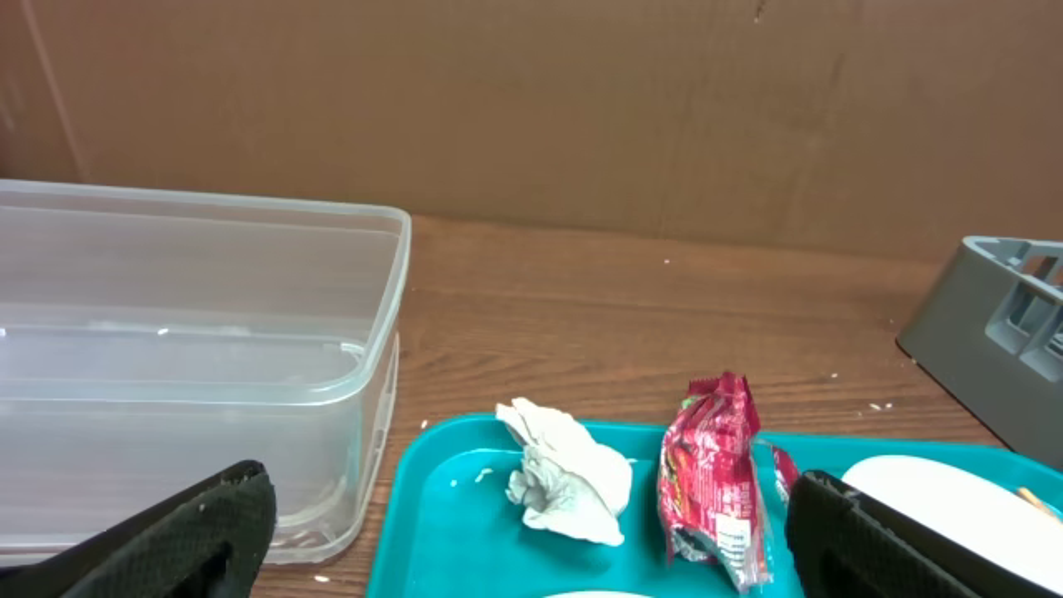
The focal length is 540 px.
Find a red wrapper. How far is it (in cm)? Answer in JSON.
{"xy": [710, 504], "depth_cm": 28.3}
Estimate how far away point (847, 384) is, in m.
0.421
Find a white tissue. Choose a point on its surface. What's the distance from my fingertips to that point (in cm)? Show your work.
Where the fingertips would meet: pixel (527, 491), depth: about 9.5 cm
White tissue: pixel (570, 484), depth: about 25.9 cm
Ahead = object depth - fingertip depth = 25.9 - 9.5 = 16.4 cm
Right of the fingertips: about 1.9 cm
Down from the fingertips: about 5.5 cm
Distance = sqrt(ahead^2 + right^2 + down^2) = sqrt(16.4^2 + 1.9^2 + 5.5^2) = 17.4 cm
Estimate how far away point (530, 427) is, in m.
0.273
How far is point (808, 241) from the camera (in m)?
0.648
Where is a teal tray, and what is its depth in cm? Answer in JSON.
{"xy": [459, 548], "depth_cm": 26.1}
